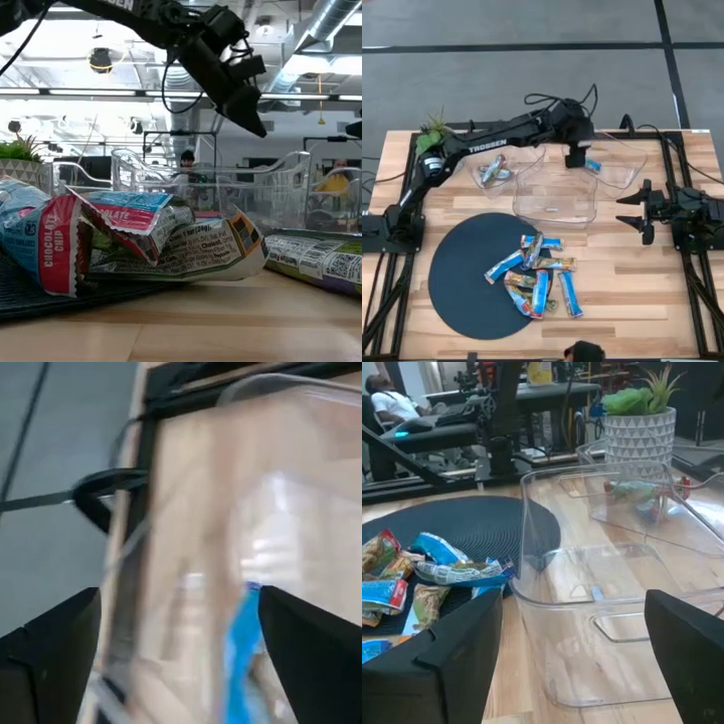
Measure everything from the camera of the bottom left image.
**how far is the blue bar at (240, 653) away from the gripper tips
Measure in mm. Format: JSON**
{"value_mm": 169}

